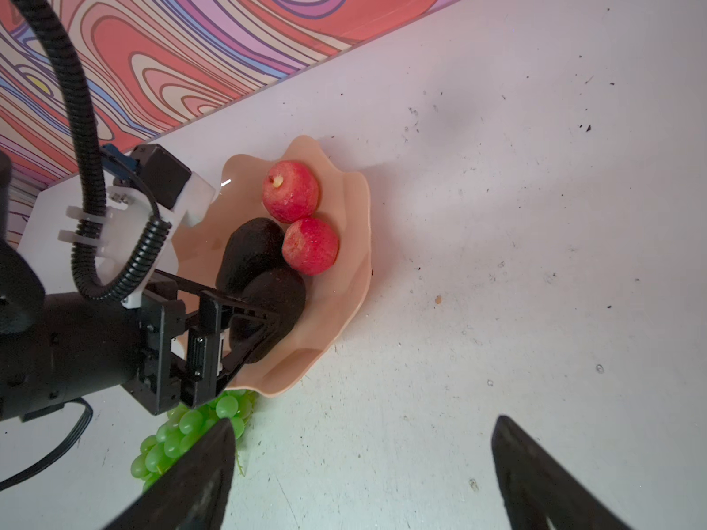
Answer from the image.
<question>Depth-wise, how much farther is the spot at (227, 252) than the green grapes near (181, 436), in centimetres? Round it. Use a full sentence.</question>
<answer>The extra depth of the spot at (227, 252) over the green grapes near (181, 436) is 6 centimetres.</answer>
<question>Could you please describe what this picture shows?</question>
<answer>A black robot arm reaches over a peach-coloured bowl holding two red apples and two dark oval objects, with a bunch of green grapes beside it on a white surface.</answer>
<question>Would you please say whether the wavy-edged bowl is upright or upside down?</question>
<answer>Upright</answer>
<question>distance camera the spot at (62, 499)
(Unit: centimetres) Round it. Use a full sentence.</question>
<answer>The distance between the lens and the spot at (62, 499) is 36 centimetres.</answer>
<question>How far away from the viewer does the spot at (487, 257) sit, in centimetres? Round it. Use a full sentence.</question>
<answer>Measured from the camera, the spot at (487, 257) is 27 centimetres away.</answer>
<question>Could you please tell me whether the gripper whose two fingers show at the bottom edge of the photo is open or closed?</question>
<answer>The gripper is open.</answer>
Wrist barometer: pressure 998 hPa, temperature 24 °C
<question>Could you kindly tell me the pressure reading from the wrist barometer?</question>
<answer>998 hPa</answer>
